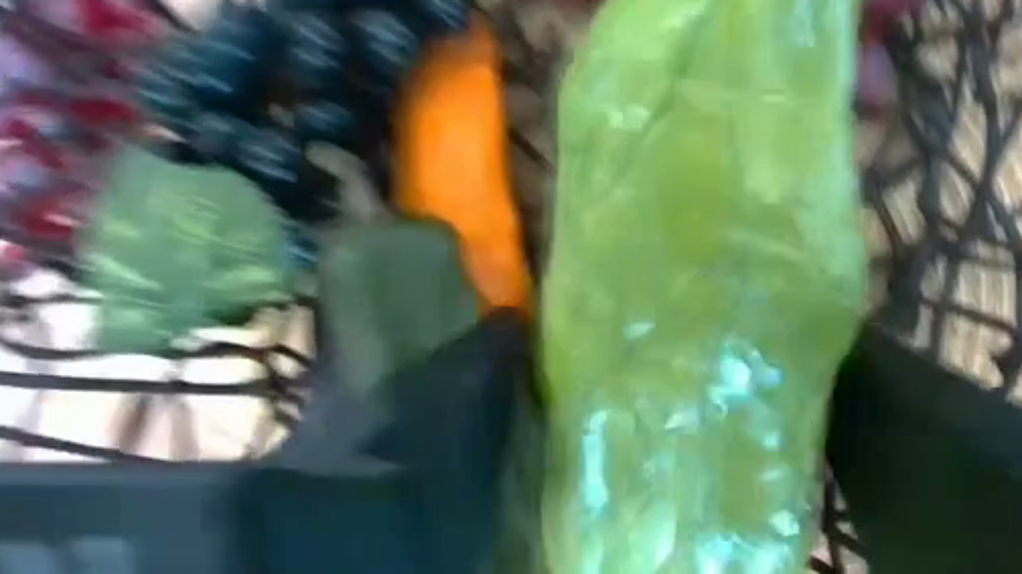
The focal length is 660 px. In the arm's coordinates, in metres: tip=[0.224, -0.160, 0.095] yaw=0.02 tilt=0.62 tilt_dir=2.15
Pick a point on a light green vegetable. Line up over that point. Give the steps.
Light green vegetable: at (702, 258)
Where the gripper would land: (662, 333)
Gap right in the picture ≈ 0.011 m
Gap up in the picture ≈ 0.010 m
Picture right, in the arm's axes = (cos(yaw), sin(yaw)) = (cos(0.02), sin(0.02)) = (1.000, 0.020)
Picture up, in the arm's axes = (-sin(yaw), cos(yaw)) = (-0.020, 1.000)
Move = gap right * picture right + gap up * picture up = 0.011 * (1.000, 0.020) + 0.010 * (-0.020, 1.000) = (0.011, 0.010) m
Target = tip + move = (0.224, -0.160) + (0.011, 0.010) = (0.235, -0.150) m
Distance to move = sqrt(0.011^2 + 0.010^2) = 0.015 m
Already lined up (within 0.02 m)? 0.015 < 0.02, so yes
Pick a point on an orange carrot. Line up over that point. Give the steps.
Orange carrot: at (455, 157)
Where the gripper would land: (662, 333)
Gap right in the picture ≈ -0.068 m
Gap up in the picture ≈ 0.045 m
Picture right, in the arm's axes = (cos(yaw), sin(yaw)) = (cos(0.02), sin(0.02)) = (1.000, 0.020)
Picture up, in the arm's axes = (-sin(yaw), cos(yaw)) = (-0.020, 1.000)
Move = gap right * picture right + gap up * picture up = -0.068 * (1.000, 0.020) + 0.045 * (-0.020, 1.000) = (-0.069, 0.044) m
Target = tip + move = (0.224, -0.160) + (-0.069, 0.044) = (0.155, -0.116) m
Distance to move = sqrt((-0.069)^2 + 0.044^2) = 0.082 m
Already lined up (within 0.02 m)? 0.082 >= 0.02, so no
